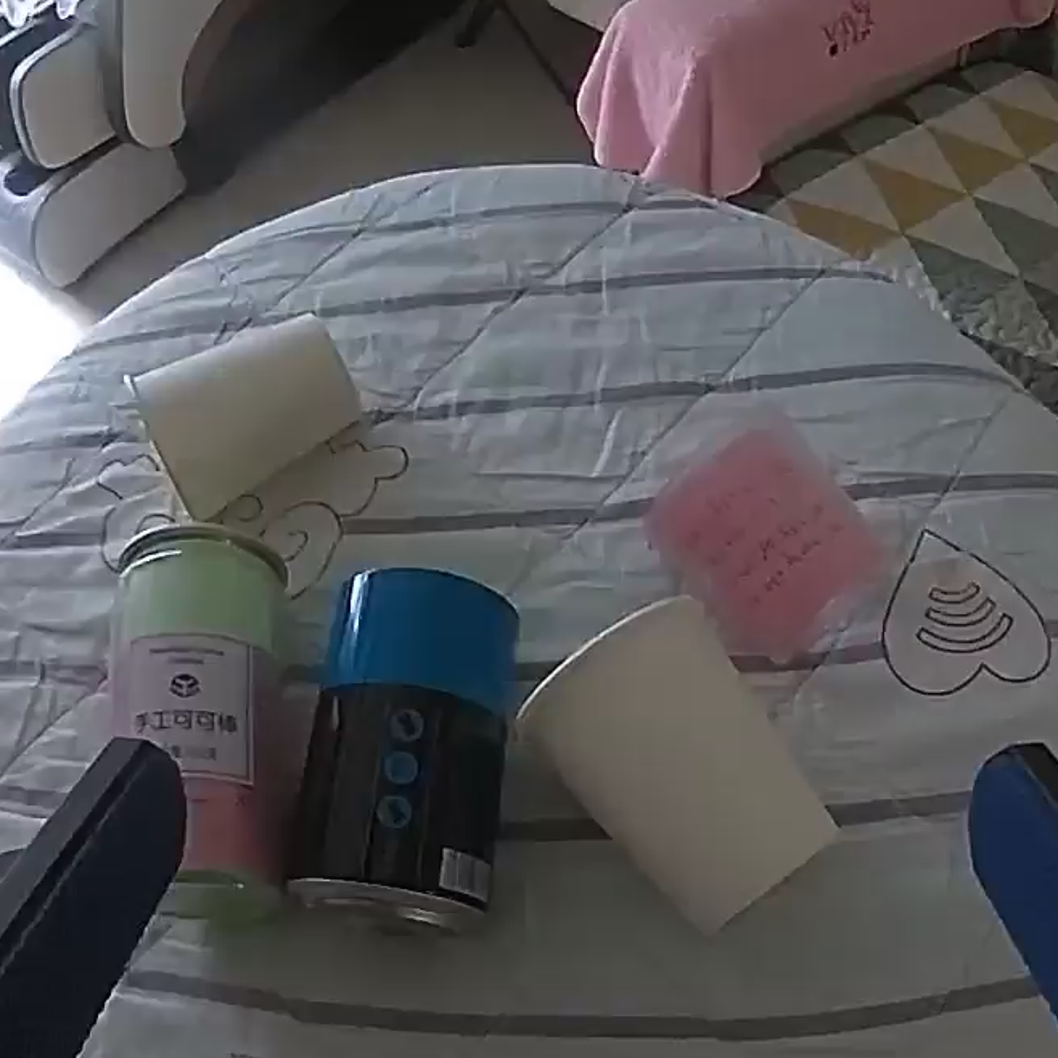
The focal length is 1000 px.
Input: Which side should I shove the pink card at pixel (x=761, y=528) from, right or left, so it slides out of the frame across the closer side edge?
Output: left
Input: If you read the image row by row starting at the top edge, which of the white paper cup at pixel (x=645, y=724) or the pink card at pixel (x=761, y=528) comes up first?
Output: the pink card
